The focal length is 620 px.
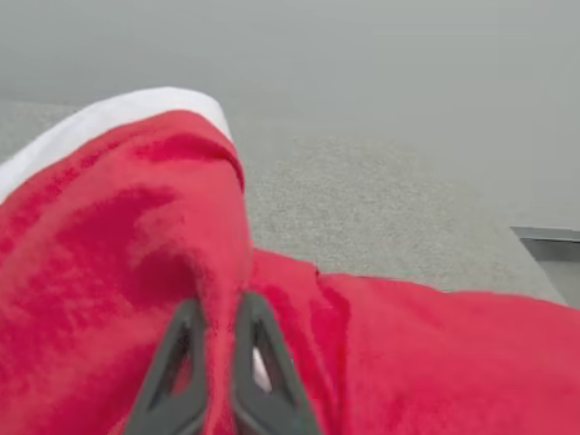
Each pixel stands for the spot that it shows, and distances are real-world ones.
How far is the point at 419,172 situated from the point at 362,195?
6.5 cm

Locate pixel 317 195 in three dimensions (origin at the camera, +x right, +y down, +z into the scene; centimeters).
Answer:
(1.4, -1.3, 37.1)

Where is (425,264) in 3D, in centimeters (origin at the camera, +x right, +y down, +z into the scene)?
(7.0, 2.5, 33.7)

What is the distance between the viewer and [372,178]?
0.41m

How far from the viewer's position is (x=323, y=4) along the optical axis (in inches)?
26.25

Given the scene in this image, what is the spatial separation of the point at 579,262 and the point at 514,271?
753 millimetres

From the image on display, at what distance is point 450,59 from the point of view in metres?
0.74

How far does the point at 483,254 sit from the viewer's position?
14.28 inches

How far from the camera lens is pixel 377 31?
2.297 feet

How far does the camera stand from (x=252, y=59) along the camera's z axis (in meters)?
0.69

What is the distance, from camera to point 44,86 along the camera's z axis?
0.66m

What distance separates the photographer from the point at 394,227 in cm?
36.2

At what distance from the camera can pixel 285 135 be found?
430 millimetres

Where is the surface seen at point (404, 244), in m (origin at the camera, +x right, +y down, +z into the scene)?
(0.061, 0.015, 0.350)
